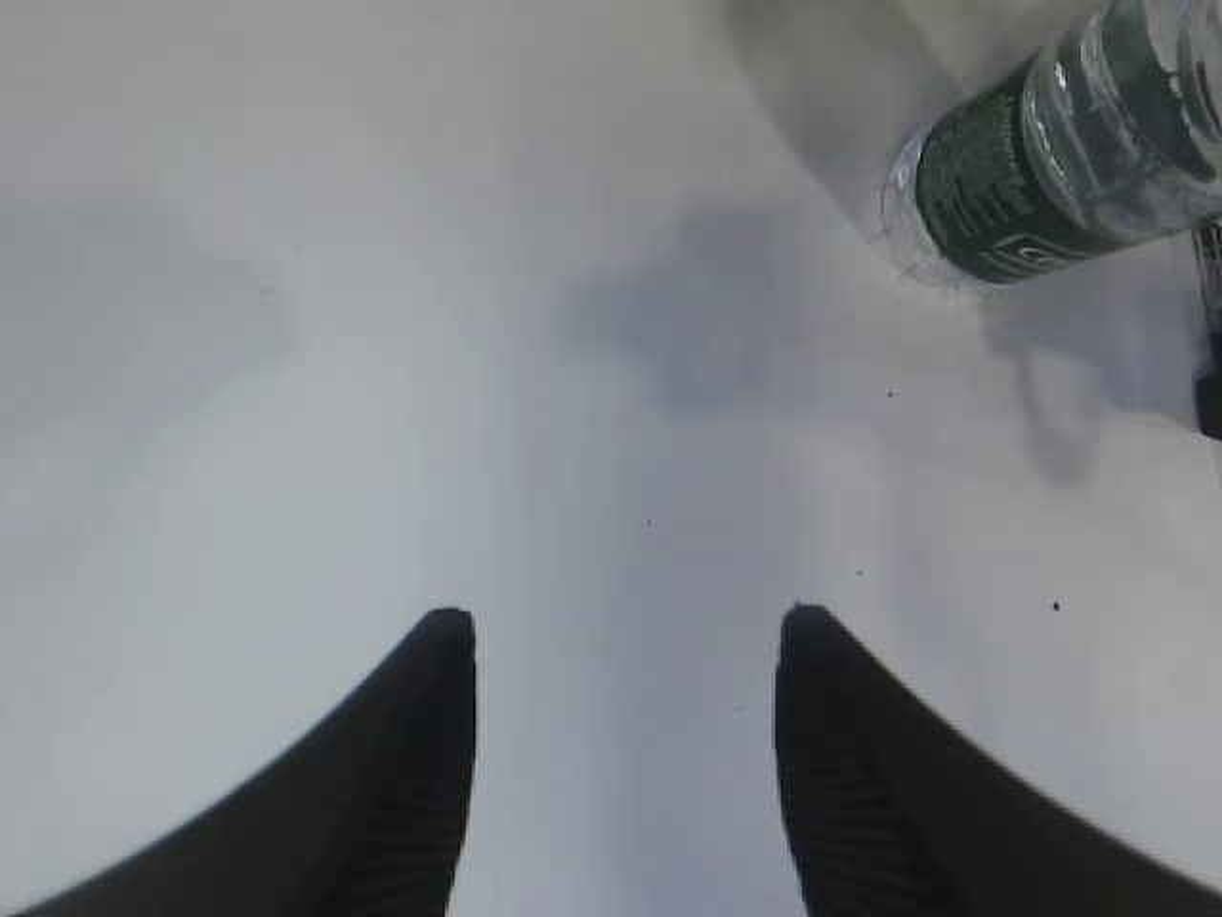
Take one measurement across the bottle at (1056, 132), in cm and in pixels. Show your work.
True size: about 5.4 cm
Edges: (1033, 57), (1094, 254)
Size in pixels = sqrt((1094 - 1033)^2 + (254 - 57)^2) = 206 px
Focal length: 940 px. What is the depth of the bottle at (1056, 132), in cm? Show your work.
Distance = focal length * true size / size in pixels = 940 * 5.4 / 206 = 24.6 cm
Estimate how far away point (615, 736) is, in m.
0.300
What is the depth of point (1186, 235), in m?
0.345
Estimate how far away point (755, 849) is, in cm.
30.6
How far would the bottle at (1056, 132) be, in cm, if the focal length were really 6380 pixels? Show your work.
Distance = focal length * true size / size in pixels = 6380 * 5.4 / 206 = 167.2 cm
